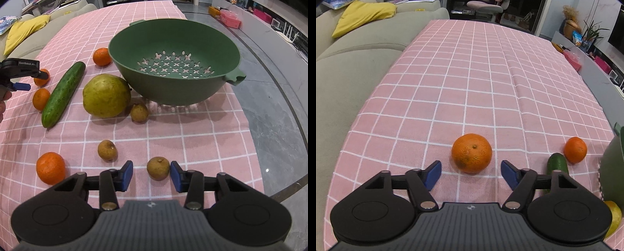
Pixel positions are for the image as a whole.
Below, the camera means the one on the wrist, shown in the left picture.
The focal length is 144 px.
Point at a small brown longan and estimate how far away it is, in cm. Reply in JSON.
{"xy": [158, 168], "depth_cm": 15.1}
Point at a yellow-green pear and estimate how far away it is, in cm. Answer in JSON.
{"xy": [106, 95], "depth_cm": 16.8}
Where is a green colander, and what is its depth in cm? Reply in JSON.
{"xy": [174, 59], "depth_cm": 27.5}
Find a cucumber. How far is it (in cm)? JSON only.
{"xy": [63, 94], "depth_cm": 21.3}
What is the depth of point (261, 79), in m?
0.812
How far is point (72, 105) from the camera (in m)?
0.230
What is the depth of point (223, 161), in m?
0.169
